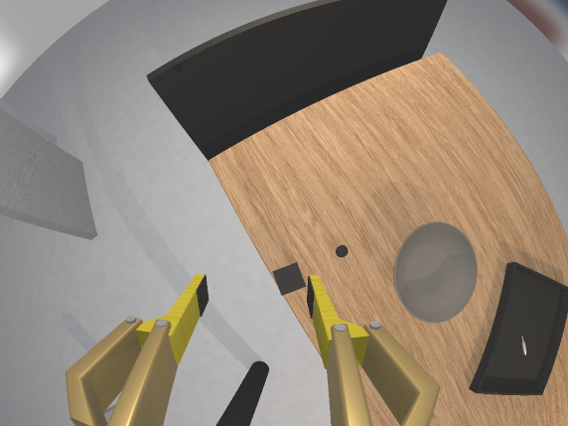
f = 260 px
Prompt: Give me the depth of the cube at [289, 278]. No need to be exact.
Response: About 43 cm.

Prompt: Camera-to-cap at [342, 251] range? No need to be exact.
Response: About 47 cm.

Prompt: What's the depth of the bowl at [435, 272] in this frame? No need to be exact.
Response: About 45 cm.

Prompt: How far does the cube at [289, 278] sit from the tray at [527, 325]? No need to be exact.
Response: About 63 cm.

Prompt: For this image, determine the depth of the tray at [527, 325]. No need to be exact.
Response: About 39 cm.

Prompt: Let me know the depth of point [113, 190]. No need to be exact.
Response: About 135 cm.

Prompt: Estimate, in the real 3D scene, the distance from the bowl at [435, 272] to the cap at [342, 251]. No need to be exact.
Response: About 21 cm.

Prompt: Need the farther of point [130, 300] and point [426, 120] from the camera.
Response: Point [130, 300].

